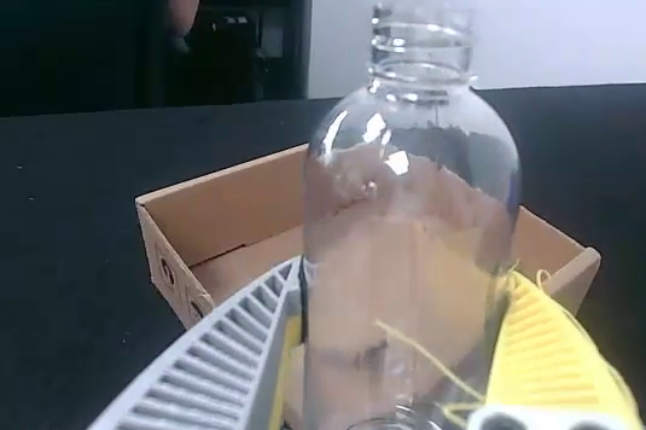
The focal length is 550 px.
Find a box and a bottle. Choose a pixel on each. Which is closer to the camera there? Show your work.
Box: at (221, 227), depth ≈ 29.4 cm
Bottle: at (414, 164), depth ≈ 9.4 cm
Depths: 9.4 < 29.4
Answer: bottle
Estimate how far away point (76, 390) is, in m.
0.229
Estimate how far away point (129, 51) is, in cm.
65.2
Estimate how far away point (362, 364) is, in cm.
10.4
